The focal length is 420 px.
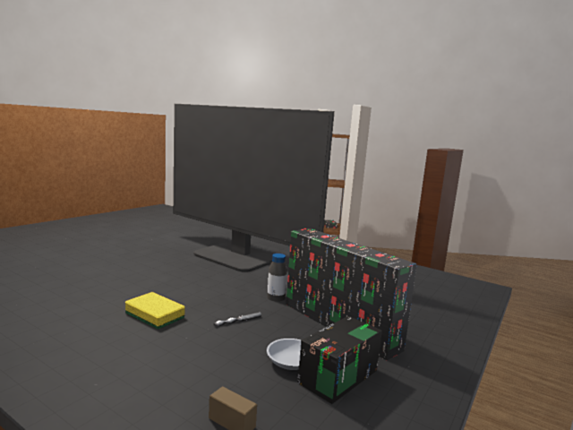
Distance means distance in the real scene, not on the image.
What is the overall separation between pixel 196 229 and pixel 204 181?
299 millimetres

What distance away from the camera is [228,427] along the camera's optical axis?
1.829 feet

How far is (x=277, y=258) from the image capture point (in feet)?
3.131

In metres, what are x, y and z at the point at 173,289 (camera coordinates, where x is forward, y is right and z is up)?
(0.994, -0.270, -0.179)

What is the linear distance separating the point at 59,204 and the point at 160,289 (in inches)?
31.05

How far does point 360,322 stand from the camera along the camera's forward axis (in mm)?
723

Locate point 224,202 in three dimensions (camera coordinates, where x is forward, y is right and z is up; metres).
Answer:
(1.254, -0.188, 0.039)

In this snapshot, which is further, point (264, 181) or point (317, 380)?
point (264, 181)

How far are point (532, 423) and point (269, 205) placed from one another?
157.5 cm

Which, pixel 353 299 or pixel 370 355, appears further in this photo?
pixel 353 299

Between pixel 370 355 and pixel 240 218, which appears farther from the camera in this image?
pixel 240 218

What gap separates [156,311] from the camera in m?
0.823

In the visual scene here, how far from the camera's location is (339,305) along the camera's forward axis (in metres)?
0.828

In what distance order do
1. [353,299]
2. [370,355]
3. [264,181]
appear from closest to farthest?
[370,355], [353,299], [264,181]

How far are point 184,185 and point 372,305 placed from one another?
802mm

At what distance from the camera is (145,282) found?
3.359ft

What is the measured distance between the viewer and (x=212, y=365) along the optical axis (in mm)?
703

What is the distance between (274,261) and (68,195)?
0.997m

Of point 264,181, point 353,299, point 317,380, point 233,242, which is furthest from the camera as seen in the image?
point 233,242

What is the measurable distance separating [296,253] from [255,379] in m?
0.308

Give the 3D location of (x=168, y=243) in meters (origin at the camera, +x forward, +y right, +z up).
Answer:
(1.350, -0.382, -0.091)

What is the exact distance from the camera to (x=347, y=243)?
853mm

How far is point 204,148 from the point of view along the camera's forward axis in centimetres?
127.2
